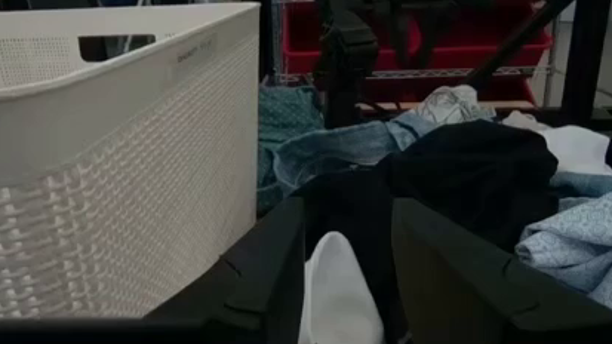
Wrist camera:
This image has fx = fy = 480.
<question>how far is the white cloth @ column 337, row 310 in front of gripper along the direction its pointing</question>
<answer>11.8 cm.</answer>
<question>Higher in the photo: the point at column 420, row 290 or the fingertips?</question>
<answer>The fingertips.</answer>
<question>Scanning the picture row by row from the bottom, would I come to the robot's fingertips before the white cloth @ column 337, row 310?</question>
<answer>No.</answer>
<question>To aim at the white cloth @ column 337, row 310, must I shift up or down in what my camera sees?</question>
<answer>Down.</answer>
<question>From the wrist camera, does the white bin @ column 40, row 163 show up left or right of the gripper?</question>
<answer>Left.</answer>
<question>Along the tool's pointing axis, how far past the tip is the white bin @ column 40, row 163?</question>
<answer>2.8 cm.</answer>
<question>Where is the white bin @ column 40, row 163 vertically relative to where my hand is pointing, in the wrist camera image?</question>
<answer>0.2 cm up.</answer>
